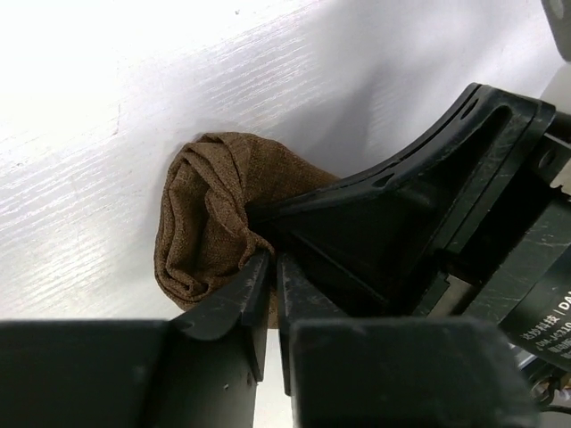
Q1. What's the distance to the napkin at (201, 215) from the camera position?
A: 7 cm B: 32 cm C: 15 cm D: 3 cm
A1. C

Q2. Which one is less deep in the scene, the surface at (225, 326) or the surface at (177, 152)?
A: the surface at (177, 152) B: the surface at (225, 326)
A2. B

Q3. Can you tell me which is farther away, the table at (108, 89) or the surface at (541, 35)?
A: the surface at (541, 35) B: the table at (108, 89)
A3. A

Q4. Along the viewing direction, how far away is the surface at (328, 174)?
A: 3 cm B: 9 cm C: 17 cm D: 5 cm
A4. C

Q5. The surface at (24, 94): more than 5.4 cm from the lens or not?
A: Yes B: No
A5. A

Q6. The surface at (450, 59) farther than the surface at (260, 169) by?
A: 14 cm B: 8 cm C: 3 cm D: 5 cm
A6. C

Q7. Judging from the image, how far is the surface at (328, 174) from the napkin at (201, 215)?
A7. 7 cm.

